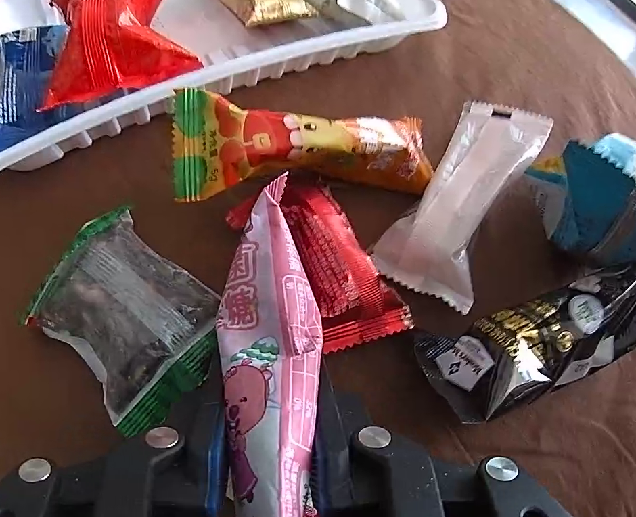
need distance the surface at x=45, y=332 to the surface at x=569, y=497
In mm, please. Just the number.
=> 222
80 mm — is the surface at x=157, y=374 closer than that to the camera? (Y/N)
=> N
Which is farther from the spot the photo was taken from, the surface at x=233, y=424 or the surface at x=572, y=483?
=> surface at x=572, y=483
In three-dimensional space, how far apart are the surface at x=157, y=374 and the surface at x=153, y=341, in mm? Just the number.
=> 11
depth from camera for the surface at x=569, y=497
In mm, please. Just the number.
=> 129
